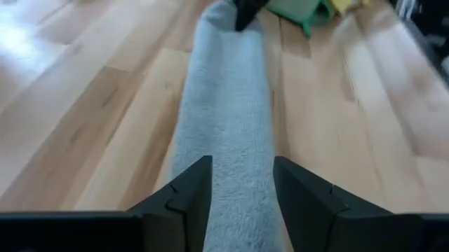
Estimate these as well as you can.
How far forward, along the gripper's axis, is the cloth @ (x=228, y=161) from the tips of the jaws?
About 2.3 inches
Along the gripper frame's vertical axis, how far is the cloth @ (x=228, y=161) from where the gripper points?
Down 1.1 inches
